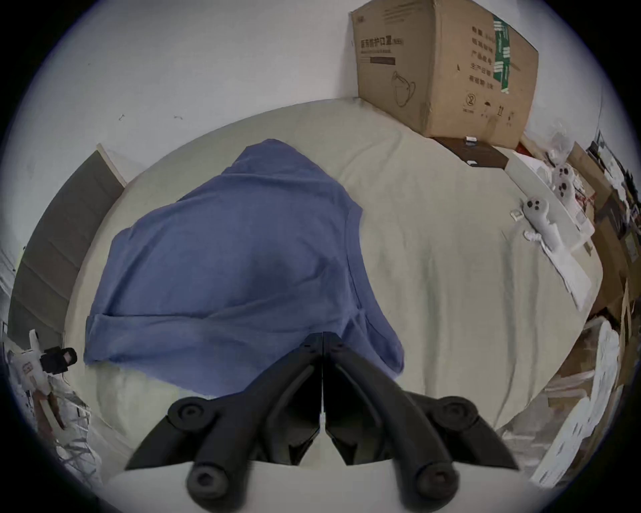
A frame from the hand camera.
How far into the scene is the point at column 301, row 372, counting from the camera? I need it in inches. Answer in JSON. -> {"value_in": 2.8}
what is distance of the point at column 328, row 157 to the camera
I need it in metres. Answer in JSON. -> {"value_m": 0.358}
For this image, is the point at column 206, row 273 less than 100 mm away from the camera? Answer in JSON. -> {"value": false}
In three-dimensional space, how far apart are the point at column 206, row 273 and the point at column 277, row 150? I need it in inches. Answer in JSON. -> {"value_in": 13.2}
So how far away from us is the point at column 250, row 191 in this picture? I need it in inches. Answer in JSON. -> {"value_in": 12.8}
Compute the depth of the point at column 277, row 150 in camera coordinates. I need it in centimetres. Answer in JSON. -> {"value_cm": 41.0}
